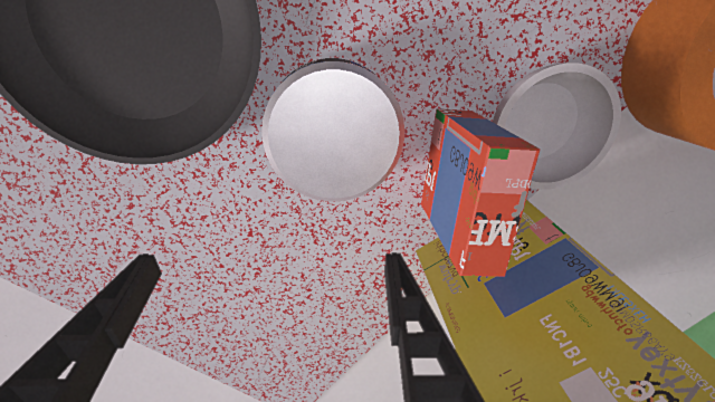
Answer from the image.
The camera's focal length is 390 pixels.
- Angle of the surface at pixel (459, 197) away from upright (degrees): 0
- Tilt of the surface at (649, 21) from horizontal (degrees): 90
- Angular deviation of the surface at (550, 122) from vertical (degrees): 90
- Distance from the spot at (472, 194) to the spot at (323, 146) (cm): 9.0
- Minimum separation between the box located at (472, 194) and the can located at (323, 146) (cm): 2.5
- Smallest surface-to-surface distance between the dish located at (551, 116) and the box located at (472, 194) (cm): 0.8
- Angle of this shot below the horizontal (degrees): 66
